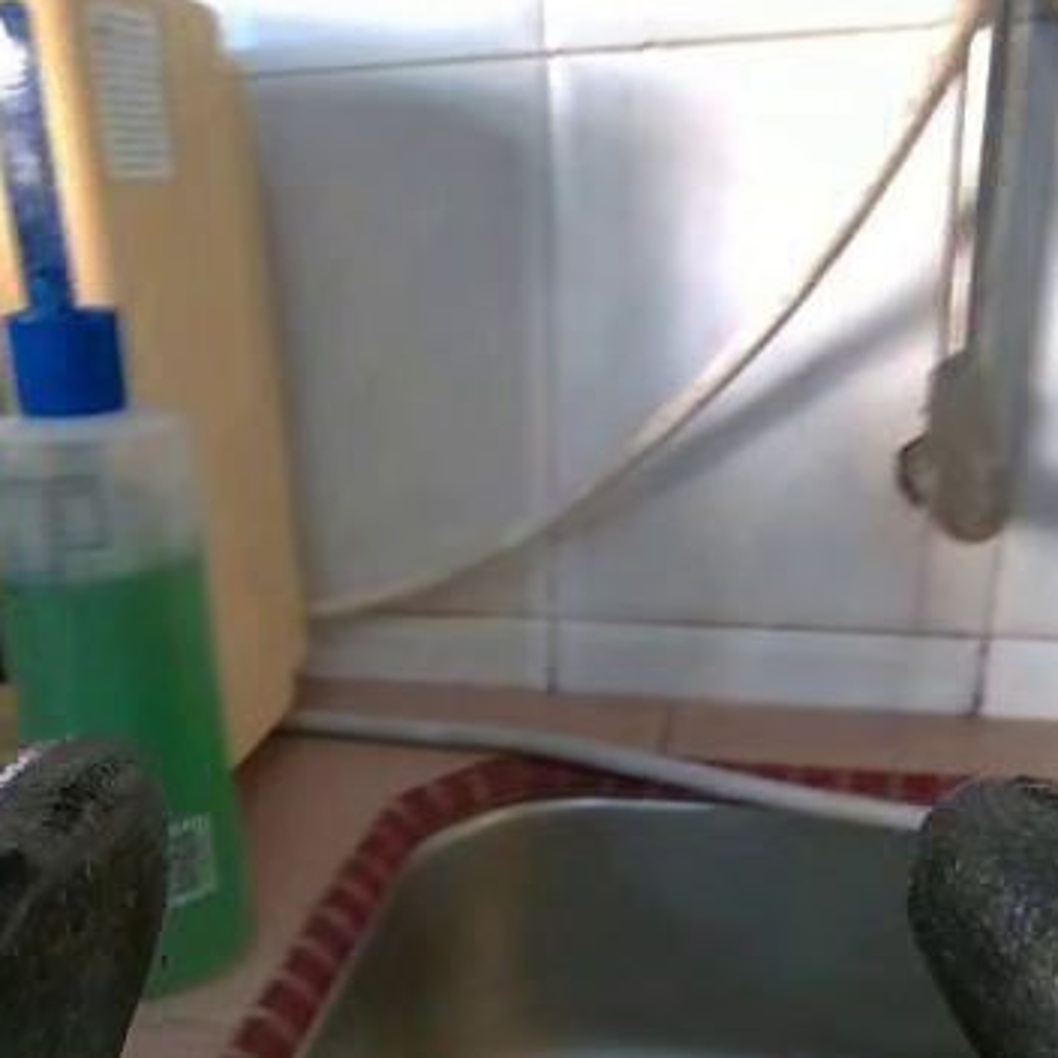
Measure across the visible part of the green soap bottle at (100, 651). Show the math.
Real size: about 5.7 cm
Edge pixels: (7, 668), (211, 631)
Size in pixels = sqrt((211 - 7)^2 + (668 - 631)^2) = 207 px
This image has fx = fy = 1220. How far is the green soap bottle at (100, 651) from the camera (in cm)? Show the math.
Depth = focal length * real size / size in pixels = 1220 * 5.7 / 207 = 33.6 cm
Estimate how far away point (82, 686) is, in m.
0.332
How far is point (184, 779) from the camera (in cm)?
35.3
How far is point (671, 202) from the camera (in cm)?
49.0
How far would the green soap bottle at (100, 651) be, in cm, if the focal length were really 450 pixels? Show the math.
Depth = focal length * real size / size in pixels = 450 * 5.7 / 207 = 12.4 cm
